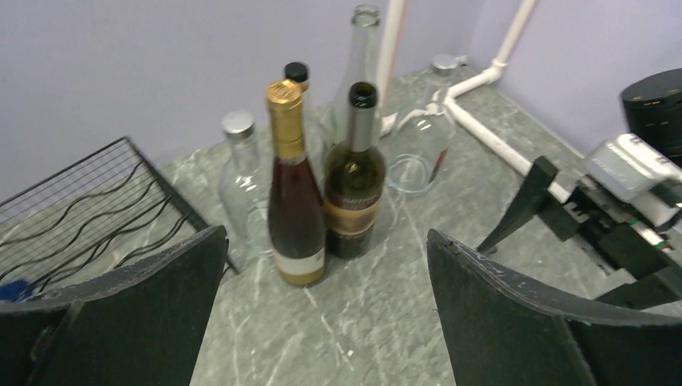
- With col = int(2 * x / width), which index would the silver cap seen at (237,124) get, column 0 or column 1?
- column 0
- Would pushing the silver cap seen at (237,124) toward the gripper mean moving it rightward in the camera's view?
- yes
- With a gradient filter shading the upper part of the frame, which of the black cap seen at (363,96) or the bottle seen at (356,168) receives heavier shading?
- the black cap
